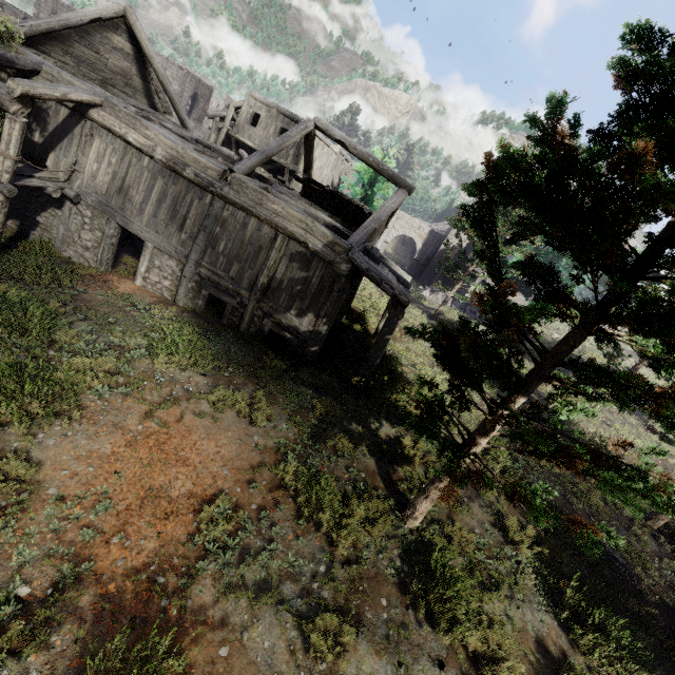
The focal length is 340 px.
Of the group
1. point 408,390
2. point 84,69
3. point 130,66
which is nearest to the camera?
point 408,390

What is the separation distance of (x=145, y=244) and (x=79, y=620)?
10466 mm

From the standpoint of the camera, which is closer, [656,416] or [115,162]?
[656,416]

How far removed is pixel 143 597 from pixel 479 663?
5.38 meters

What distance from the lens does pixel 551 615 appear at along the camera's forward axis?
22.7ft

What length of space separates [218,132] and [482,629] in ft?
116

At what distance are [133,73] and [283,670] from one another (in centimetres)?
2240

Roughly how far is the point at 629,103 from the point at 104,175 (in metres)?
13.6

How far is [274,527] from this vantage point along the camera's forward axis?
6.08 m

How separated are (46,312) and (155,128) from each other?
6.88 m

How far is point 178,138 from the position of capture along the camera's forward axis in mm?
11742

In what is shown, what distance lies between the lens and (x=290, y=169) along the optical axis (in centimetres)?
2447

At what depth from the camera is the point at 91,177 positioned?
1127 cm

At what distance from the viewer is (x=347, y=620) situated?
5309mm

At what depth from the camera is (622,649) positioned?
21.7ft

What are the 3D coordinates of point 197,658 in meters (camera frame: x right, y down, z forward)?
(-1.77, 4.07, 4.28)

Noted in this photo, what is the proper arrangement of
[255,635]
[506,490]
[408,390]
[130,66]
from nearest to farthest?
[255,635]
[506,490]
[408,390]
[130,66]

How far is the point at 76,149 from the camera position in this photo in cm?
1112

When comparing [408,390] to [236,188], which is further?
[408,390]

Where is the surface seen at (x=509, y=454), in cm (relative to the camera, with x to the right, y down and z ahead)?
(601, 406, 1177)

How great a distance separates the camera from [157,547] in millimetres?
5211

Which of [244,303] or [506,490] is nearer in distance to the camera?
[506,490]

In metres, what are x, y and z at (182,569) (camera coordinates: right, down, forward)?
(-2.32, 3.48, 5.07)
